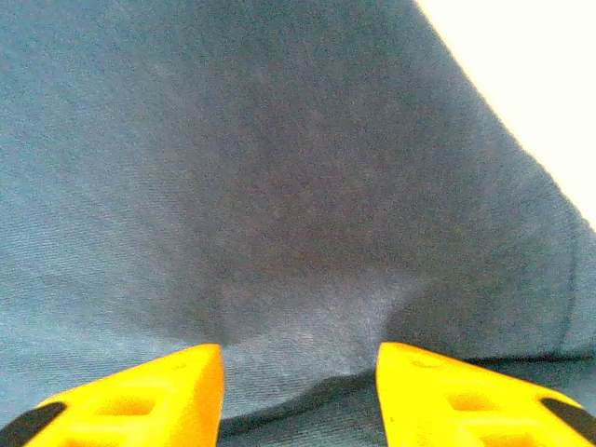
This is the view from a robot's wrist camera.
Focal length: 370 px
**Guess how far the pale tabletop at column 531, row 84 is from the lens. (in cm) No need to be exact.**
Roughly 7 centimetres.

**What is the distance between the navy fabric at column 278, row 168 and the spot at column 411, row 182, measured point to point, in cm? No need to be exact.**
I'd say 3 centimetres.

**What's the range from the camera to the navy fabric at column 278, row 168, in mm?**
Its depth is about 80 millimetres.

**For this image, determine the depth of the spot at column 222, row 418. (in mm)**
109 millimetres.

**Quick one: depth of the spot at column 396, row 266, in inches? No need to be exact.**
Roughly 3 inches.

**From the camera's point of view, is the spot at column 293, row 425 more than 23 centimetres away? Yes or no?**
no

